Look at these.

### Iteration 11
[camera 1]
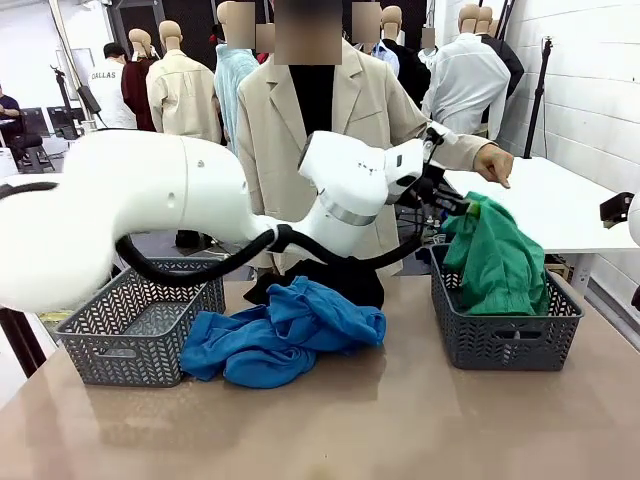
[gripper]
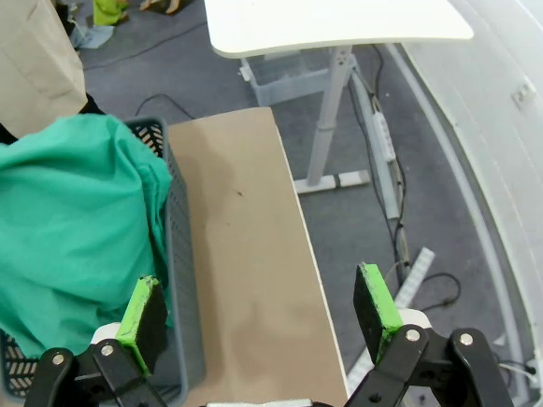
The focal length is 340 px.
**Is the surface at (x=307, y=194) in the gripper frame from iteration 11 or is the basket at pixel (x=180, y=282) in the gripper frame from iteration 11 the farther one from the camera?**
the surface at (x=307, y=194) in the gripper frame from iteration 11

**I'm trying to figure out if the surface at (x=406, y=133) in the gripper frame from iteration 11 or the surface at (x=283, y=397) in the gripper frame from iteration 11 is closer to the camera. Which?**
the surface at (x=283, y=397) in the gripper frame from iteration 11


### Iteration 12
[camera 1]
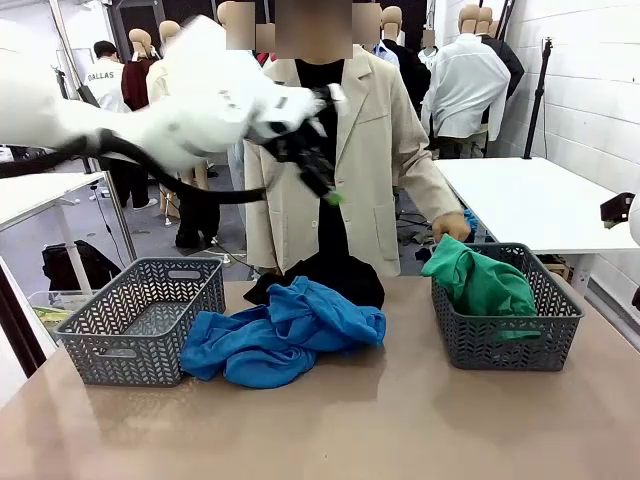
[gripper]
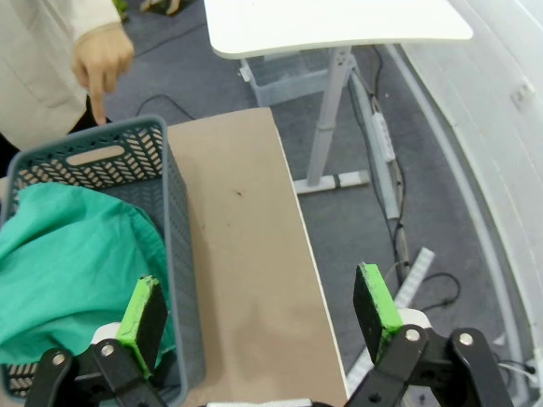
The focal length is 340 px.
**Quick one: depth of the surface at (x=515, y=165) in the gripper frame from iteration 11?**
1115 millimetres


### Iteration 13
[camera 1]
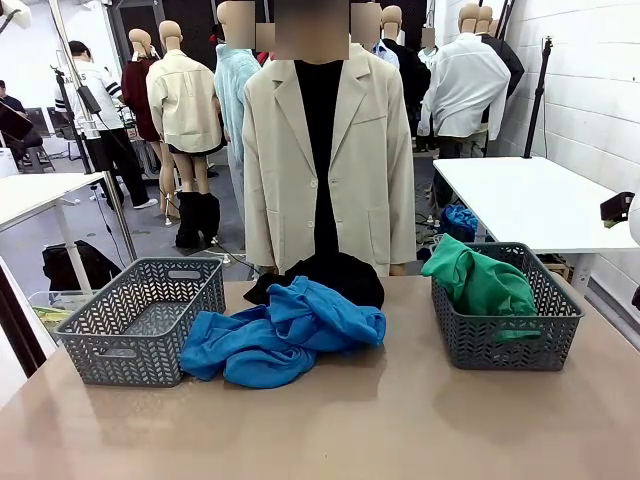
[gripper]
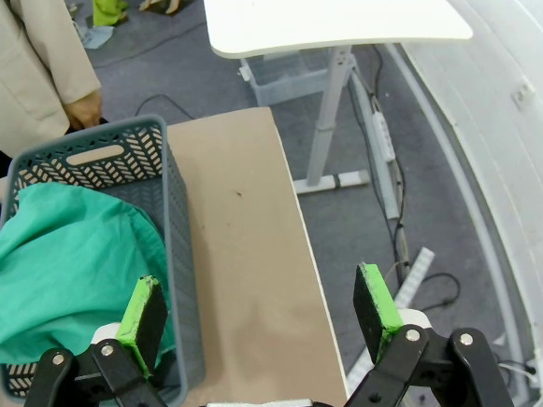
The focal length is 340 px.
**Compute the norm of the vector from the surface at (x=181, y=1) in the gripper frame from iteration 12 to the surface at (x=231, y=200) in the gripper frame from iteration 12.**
2236 millimetres

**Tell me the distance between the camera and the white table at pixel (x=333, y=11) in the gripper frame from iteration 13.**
629 millimetres

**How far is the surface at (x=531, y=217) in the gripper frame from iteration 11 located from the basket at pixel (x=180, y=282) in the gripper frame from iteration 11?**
1342 millimetres

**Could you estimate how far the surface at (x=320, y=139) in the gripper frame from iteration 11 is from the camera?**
1105 millimetres

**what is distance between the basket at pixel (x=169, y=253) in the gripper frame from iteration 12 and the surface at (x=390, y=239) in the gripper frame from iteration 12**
1235 millimetres

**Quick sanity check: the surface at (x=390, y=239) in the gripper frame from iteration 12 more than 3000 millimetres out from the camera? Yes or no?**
no

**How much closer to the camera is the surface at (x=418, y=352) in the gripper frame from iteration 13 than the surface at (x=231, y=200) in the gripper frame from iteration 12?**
371 millimetres

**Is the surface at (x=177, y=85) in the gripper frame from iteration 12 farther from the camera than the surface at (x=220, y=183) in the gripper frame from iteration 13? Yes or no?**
yes

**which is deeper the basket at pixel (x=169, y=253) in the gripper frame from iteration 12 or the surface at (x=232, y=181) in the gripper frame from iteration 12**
the surface at (x=232, y=181) in the gripper frame from iteration 12

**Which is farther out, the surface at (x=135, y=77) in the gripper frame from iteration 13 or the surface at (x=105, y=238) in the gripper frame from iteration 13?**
the surface at (x=135, y=77) in the gripper frame from iteration 13

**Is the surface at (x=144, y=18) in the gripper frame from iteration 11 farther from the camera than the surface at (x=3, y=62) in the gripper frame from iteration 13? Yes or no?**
yes

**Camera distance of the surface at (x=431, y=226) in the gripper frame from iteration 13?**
1389 millimetres

